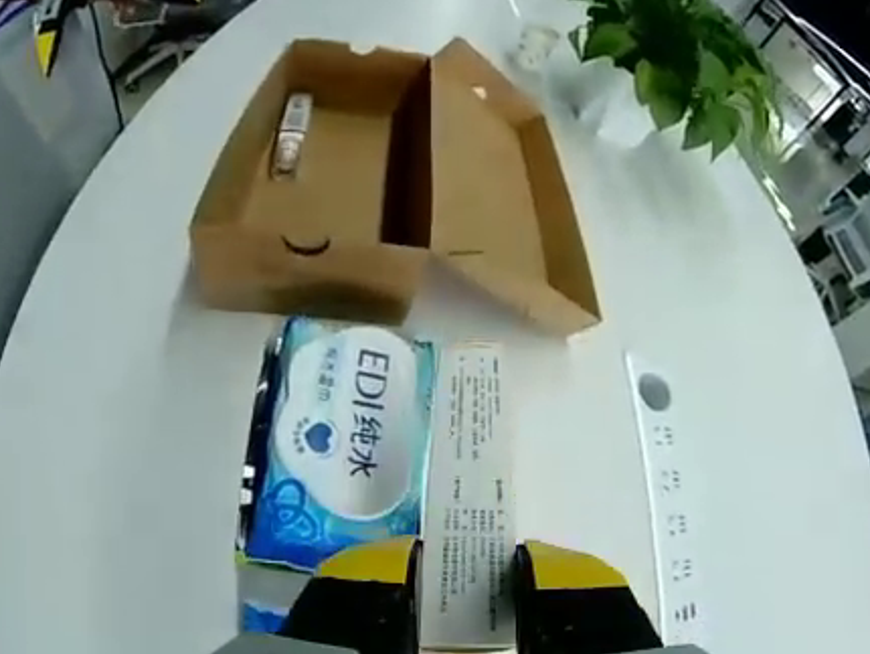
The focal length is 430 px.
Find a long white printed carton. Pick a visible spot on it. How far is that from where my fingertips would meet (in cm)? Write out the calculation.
Where the fingertips would meet: at (506, 518), depth: about 12.8 cm
Long white printed carton: at (466, 478), depth: about 12.7 cm
Forward = object depth - fingertip depth = 12.7 - 12.8 = -0.1 cm
Right of the fingertips: about -1.3 cm
Down from the fingertips: about -1.4 cm
Straight-line distance = sqrt(forward^2 + right^2 + down^2) = sqrt((-0.1)^2 + (-1.3)^2 + (-1.4)^2) = 1.9 cm
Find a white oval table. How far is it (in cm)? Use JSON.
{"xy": [108, 430], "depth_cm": 21.1}
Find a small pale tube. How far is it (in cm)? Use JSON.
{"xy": [290, 132], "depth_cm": 34.9}
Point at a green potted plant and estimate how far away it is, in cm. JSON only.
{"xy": [676, 45], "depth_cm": 41.5}
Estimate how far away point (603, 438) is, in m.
0.343
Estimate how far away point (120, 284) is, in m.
0.257
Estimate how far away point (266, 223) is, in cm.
32.6
